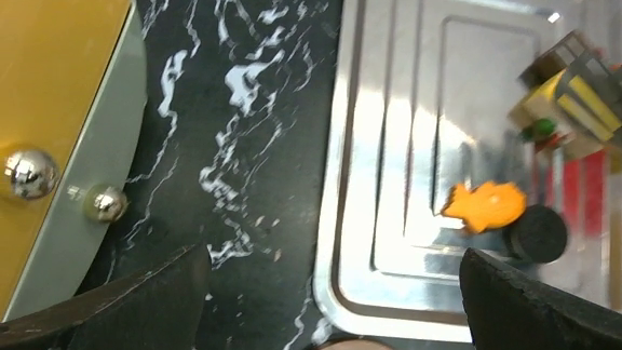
Which side of the image, left or right, is nearer to the orange fish-shaped sweet? Right
For someone facing the lens head-on, which arm, right or left, could reach the orange fish-shaped sweet without crossing their body? Left
Bucketing x into two bins where bin 0 is the right half, which does the part of the silver steel tray @ (447, 22) fall in, column 0 or column 1? Column 0
Moving the silver steel tray @ (447, 22) away from the photo's centre by pulling: which side is the puller on, left or right? Right
